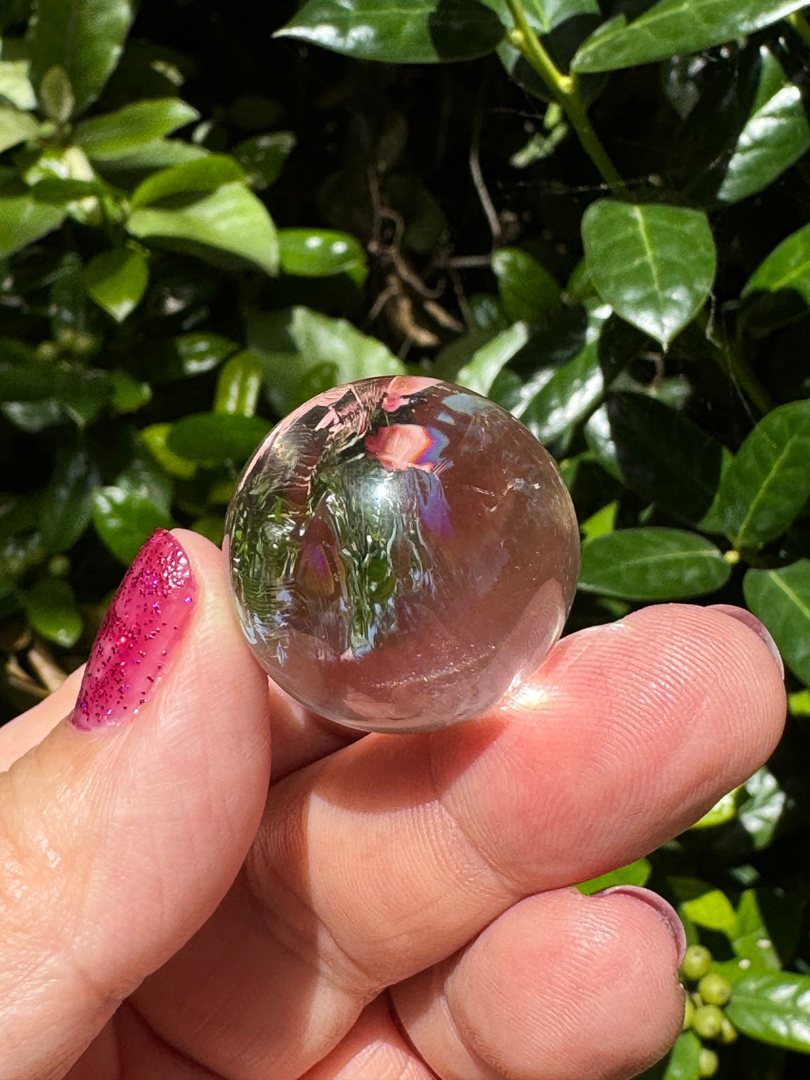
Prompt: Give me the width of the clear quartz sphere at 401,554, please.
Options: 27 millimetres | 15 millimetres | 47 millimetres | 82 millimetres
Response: 27 millimetres

